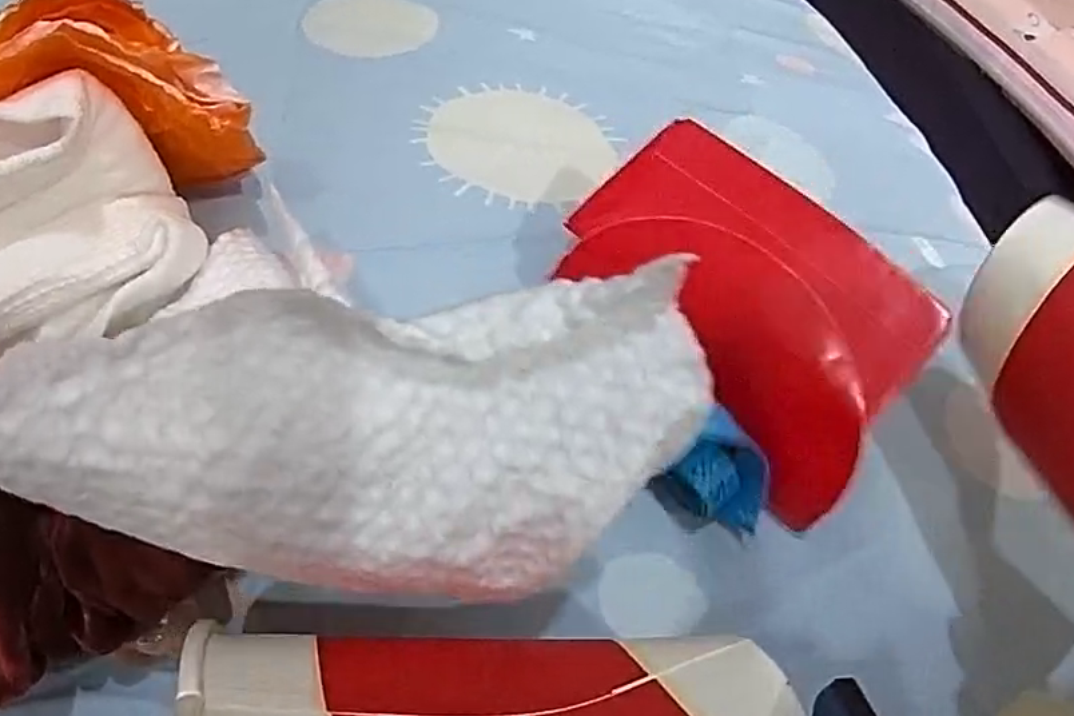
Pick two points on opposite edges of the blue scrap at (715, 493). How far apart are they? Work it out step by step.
Physical size ≈ 2.5 cm
Edge pixels: (688, 526), (755, 447)
Size in the image = sqrt((755 - 688)^2 + (526 - 447)^2) = 104 px
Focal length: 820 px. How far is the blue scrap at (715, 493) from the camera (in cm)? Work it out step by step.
Depth = focal length * physical size / size in the image = 820 * 2.5 / 104 = 19.7 cm
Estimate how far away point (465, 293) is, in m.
0.211
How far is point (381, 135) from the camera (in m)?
0.235
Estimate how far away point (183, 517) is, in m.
0.099
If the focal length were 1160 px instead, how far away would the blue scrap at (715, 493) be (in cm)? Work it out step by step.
Depth = focal length * physical size / size in the image = 1160 * 2.5 / 104 = 27.9 cm
